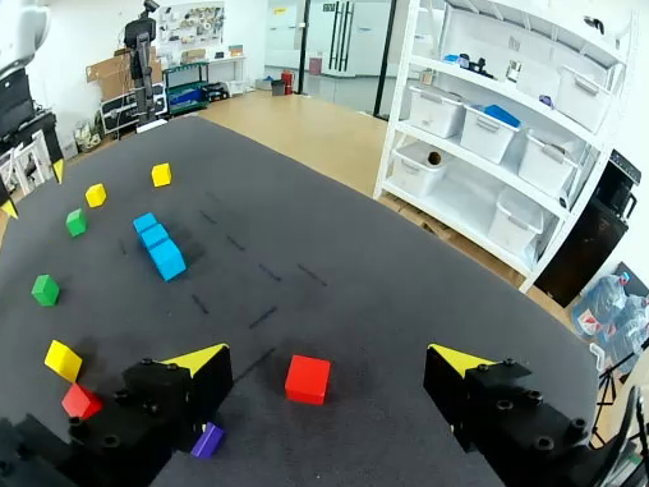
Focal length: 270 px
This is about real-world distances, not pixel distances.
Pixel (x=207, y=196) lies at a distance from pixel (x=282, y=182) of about 127 millimeters.
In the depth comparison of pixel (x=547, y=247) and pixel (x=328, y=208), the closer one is pixel (x=328, y=208).
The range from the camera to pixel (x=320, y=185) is 437 millimeters.
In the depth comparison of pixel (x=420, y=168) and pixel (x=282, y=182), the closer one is pixel (x=282, y=182).
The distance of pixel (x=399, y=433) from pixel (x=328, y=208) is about 304 millimeters.
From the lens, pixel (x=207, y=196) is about 402 millimeters away.
